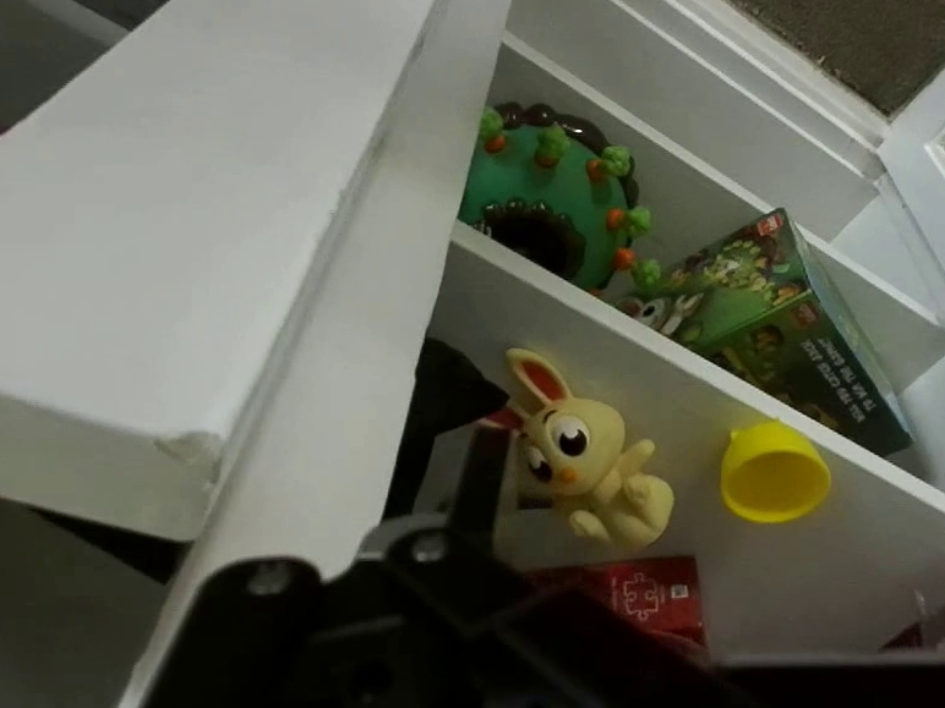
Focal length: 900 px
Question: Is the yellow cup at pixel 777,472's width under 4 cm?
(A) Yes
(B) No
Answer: (B) No

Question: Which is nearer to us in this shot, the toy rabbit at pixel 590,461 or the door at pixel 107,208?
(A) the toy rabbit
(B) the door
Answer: (B) the door

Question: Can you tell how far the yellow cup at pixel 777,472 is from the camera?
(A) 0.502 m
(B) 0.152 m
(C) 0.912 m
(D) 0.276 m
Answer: (A) 0.502 m

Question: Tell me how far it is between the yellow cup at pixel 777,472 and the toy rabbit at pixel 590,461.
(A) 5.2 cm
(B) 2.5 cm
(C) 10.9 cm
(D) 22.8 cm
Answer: (C) 10.9 cm

